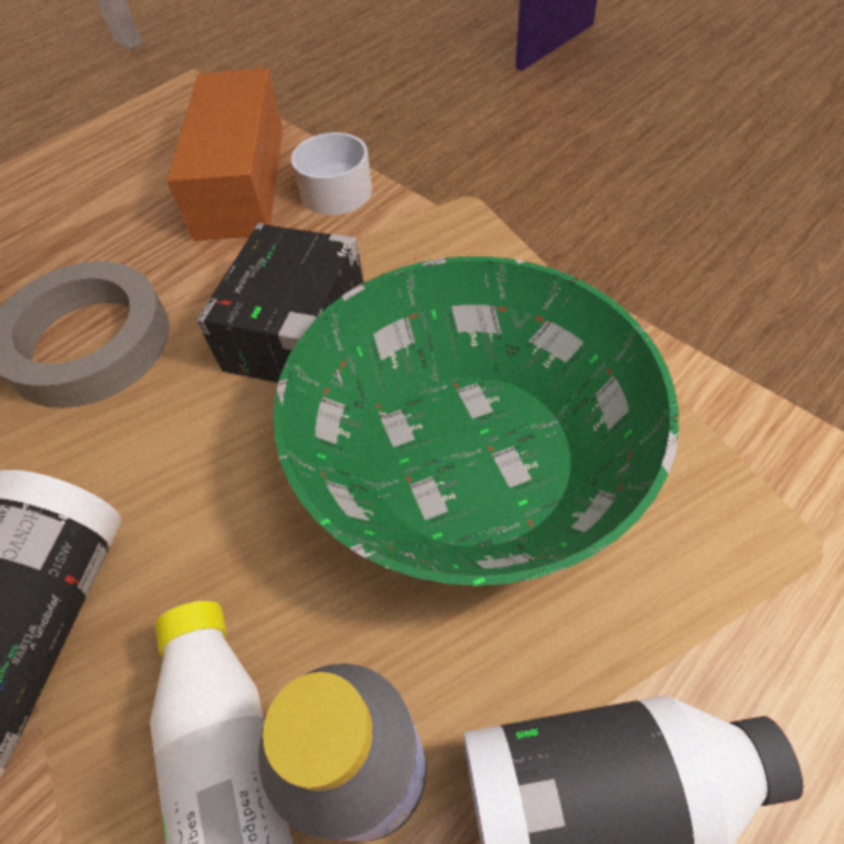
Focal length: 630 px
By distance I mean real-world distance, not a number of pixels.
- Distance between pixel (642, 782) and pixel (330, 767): 0.118 m
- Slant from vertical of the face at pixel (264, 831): 40 degrees
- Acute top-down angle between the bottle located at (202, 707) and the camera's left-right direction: 68 degrees
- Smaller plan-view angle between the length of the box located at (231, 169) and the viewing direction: 2 degrees
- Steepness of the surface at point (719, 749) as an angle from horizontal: 35 degrees
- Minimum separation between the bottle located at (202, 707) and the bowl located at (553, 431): 0.065 m
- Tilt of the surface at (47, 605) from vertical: 20 degrees
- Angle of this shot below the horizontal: 56 degrees
